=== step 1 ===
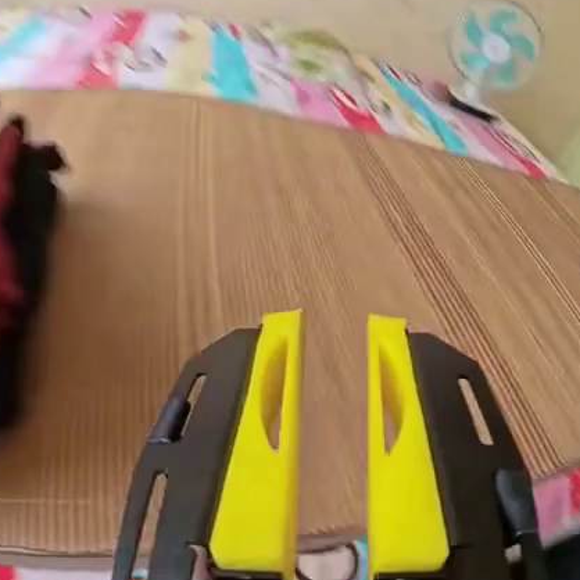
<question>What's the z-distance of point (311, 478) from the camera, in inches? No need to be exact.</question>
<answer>About 12 inches.</answer>
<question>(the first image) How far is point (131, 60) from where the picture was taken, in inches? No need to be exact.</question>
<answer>About 35 inches.</answer>
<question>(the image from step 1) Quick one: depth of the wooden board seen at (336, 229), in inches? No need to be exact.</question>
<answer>About 23 inches.</answer>
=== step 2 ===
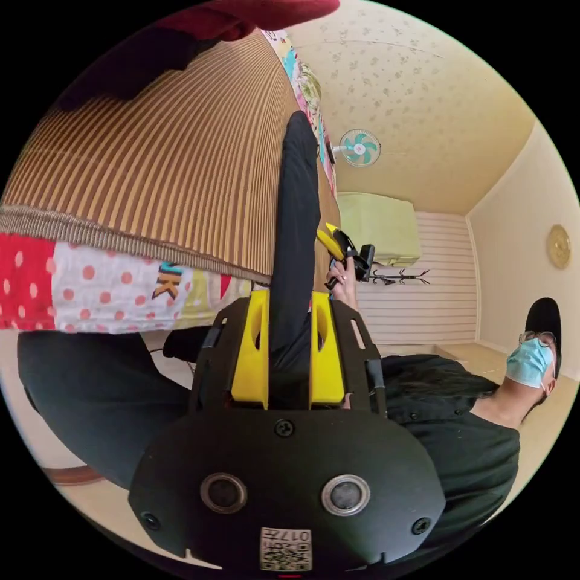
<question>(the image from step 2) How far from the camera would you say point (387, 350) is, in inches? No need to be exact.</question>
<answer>About 94 inches.</answer>
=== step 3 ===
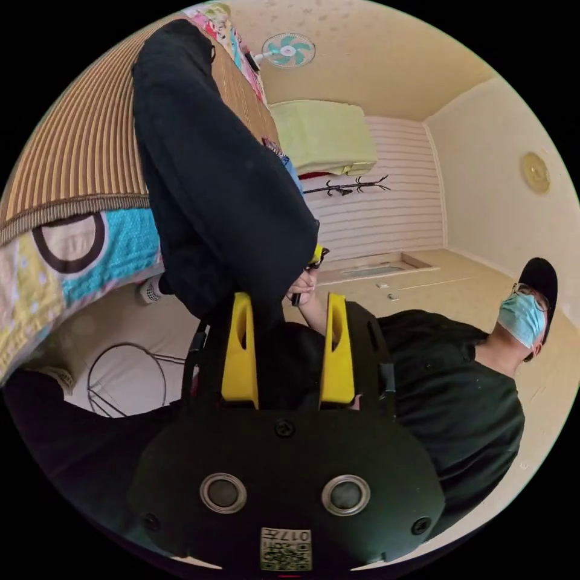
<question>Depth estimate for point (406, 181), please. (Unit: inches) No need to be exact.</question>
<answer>About 71 inches.</answer>
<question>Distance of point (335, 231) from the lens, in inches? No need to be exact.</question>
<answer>About 95 inches.</answer>
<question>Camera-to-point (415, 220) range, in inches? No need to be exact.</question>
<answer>About 83 inches.</answer>
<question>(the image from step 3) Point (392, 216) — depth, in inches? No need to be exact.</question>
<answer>About 84 inches.</answer>
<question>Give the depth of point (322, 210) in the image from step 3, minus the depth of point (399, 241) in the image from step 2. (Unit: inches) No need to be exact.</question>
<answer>12 inches.</answer>
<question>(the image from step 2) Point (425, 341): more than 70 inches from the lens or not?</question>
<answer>Yep.</answer>
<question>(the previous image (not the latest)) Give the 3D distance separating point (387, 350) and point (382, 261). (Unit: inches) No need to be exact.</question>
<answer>About 55 inches.</answer>
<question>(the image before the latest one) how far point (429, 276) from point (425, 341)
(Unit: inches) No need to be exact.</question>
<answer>About 41 inches.</answer>
